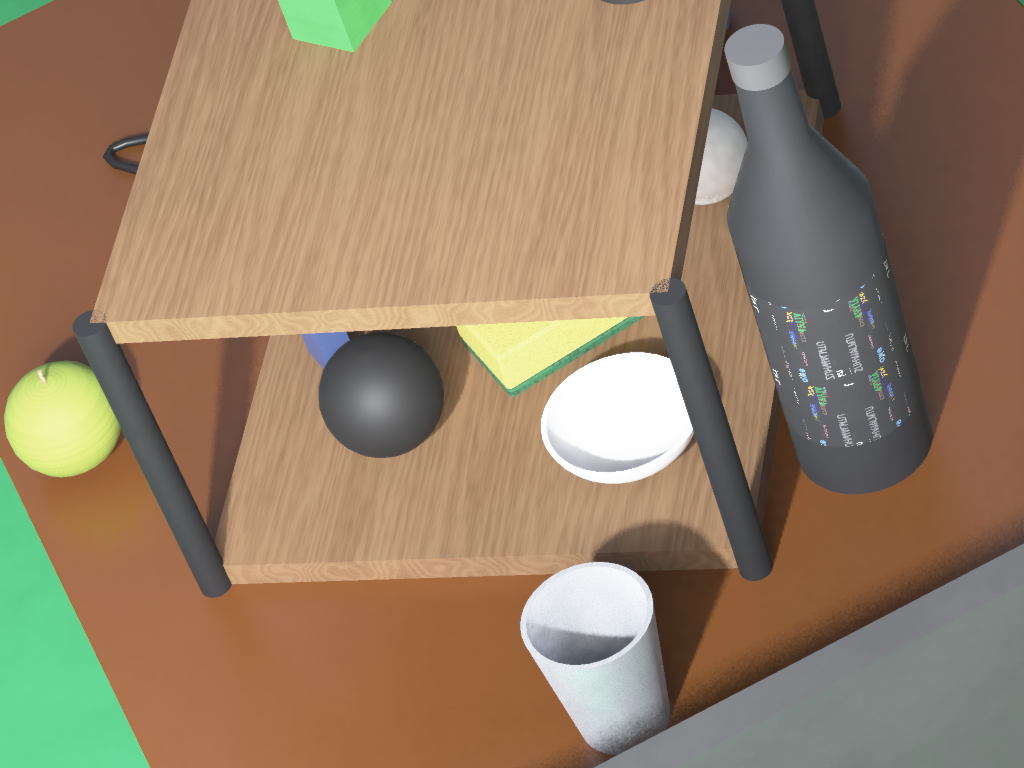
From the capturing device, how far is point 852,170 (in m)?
1.927

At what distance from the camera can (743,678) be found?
6.508ft

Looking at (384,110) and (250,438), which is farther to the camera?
(250,438)

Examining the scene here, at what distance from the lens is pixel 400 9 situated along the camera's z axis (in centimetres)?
207.5

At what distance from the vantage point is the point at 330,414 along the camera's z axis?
2.097m

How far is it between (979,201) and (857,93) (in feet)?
0.416

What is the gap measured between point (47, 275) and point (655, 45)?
0.505 m

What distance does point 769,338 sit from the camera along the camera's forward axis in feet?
6.500

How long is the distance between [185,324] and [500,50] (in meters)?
0.233

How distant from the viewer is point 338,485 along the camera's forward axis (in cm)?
212.8

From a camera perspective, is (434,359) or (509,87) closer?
(509,87)

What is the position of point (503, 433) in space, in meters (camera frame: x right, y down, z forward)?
(-0.005, 0.028, 2.123)

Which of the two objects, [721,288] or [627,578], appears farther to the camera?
[721,288]

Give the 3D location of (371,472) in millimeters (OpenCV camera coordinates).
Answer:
(-79, 50, 2128)

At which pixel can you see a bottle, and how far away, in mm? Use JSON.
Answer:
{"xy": [821, 286], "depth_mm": 1931}

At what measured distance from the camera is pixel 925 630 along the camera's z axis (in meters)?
1.643

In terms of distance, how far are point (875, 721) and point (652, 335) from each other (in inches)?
20.41

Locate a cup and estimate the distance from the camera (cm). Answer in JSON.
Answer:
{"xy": [600, 653], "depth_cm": 198.4}

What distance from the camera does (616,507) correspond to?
2064mm
